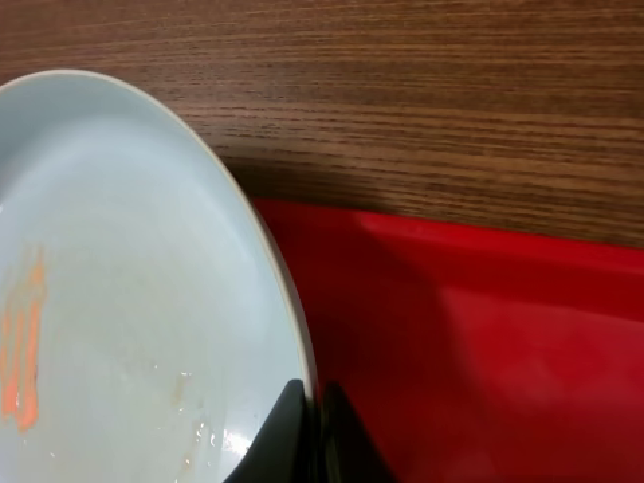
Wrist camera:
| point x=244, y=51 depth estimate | 6 in |
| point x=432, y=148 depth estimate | 5 in |
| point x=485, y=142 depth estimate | 5 in |
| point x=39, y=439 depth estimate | 6 in |
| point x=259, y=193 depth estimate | 6 in |
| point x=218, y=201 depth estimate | 5 in |
